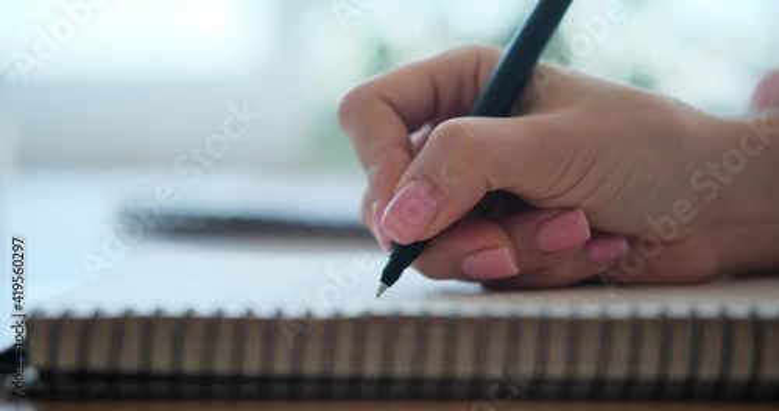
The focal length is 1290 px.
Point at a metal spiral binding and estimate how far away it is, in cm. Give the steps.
Location: (756, 354)
Opposite edges: (750, 397), (756, 309)
Apparent span = √((756 − 750)² + (397 − 309)²) = 88 px
Physical span ≈ 2.3 cm
Depth = focal length × physical span / apparent span = 1290 × 2.3 / 88 = 33.7 cm
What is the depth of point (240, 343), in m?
0.335
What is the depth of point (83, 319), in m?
0.338
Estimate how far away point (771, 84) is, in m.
0.481
